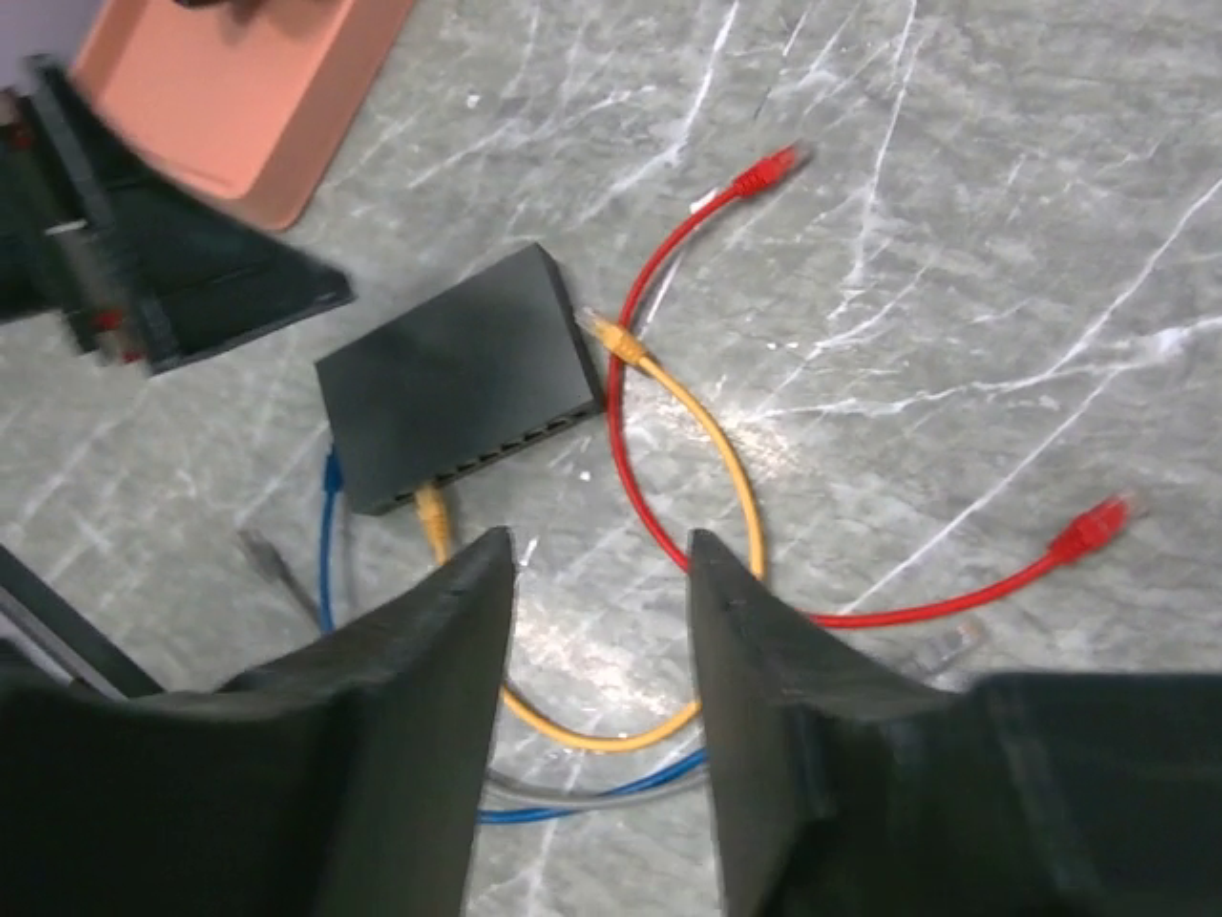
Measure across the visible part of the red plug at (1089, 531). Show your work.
Actual span ≈ 4.4 cm
Edge pixels: (1051, 555), (1138, 503)
Span in the image = sqrt((1138 - 1051)^2 + (555 - 503)^2) = 101 px
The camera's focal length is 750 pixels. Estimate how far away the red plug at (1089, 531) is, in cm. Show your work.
Depth = focal length * actual span / span in the image = 750 * 4.4 / 101 = 32.7 cm
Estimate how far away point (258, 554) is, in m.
0.47
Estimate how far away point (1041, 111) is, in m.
0.36
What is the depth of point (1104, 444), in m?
0.34
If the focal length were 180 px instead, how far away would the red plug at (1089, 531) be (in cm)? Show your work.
Depth = focal length * actual span / span in the image = 180 * 4.4 / 101 = 7.8 cm
